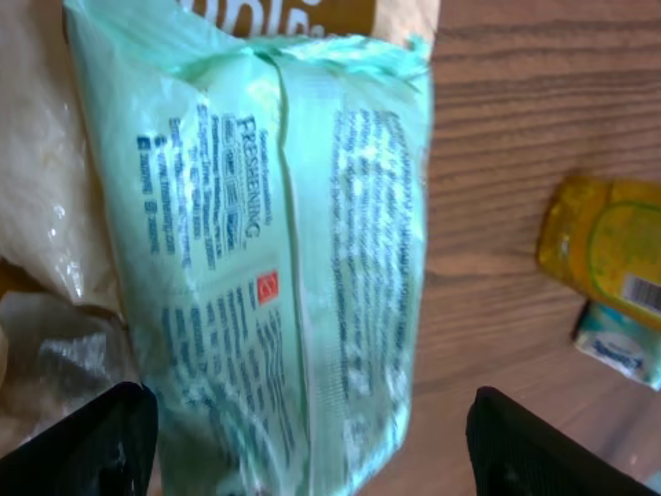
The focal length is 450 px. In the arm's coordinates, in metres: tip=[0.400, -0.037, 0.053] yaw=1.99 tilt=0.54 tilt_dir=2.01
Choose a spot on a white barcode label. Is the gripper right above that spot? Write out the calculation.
White barcode label: at (660, 301)
Going straight down, the gripper lands at: (205, 284)
Error right in the image: about 0.182 m
Error up in the image: about -0.032 m
Image right, in the arm's axes = (cos(yaw), sin(yaw)) = (cos(1.99), sin(1.99)) = (-0.407, 0.913)
Image up, in the arm's axes = (-sin(yaw), cos(yaw)) = (-0.913, -0.407)
Move = error right * image right + error up * image up = 0.182 * (-0.407, 0.913) + (-0.032) * (-0.913, -0.407) = (-0.045, 0.179) m
Goal = tip + move = (0.400, -0.037) + (-0.045, 0.179) = (0.355, 0.142) m
Distance to move = sqrt((-0.045)^2 + 0.179^2) = 0.185 m
Lined up (within 0.02 m)? 0.185 >= 0.02, so no
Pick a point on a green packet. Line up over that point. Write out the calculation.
Green packet: at (259, 135)
Going straight down, the gripper lands at: (205, 284)
Error right in the image: about -0.006 m (measured parallel to the ground, though from here the point appears right of the landing spot)
Error up in the image: about 0.056 m
Image right, in the arm's axes = (cos(yaw), sin(yaw)) = (cos(1.99), sin(1.99)) = (-0.407, 0.913)
Image up, in the arm's axes = (-sin(yaw), cos(yaw)) = (-0.913, -0.407)
Move = error right * image right + error up * image up = -0.006 * (-0.407, 0.913) + 0.056 * (-0.913, -0.407) = (-0.049, -0.028) m
Goal = tip + move = (0.400, -0.037) + (-0.049, -0.028) = (0.351, -0.065) m
Distance to move = sqrt((-0.049)^2 + (-0.028)^2) = 0.056 m
Already lined up (within 0.02 m)? 0.056 >= 0.02, so no
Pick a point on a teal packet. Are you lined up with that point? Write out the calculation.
Teal packet: at (639, 350)
Going straight down, the gripper lands at: (205, 284)
Error right in the image: about 0.256 m
Error up in the image: about -0.103 m
Image right, in the arm's axes = (cos(yaw), sin(yaw)) = (cos(1.99), sin(1.99)) = (-0.407, 0.913)
Image up, in the arm's axes = (-sin(yaw), cos(yaw)) = (-0.913, -0.407)
Move = error right * image right + error up * image up = 0.256 * (-0.407, 0.913) + (-0.103) * (-0.913, -0.407) = (-0.010, 0.276) m
Goal = tip + move = (0.400, -0.037) + (-0.010, 0.276) = (0.390, 0.239) m
Distance to move = sqrt((-0.010)^2 + 0.276^2) = 0.276 m
Lined up (within 0.02 m)? 0.276 >= 0.02, so no
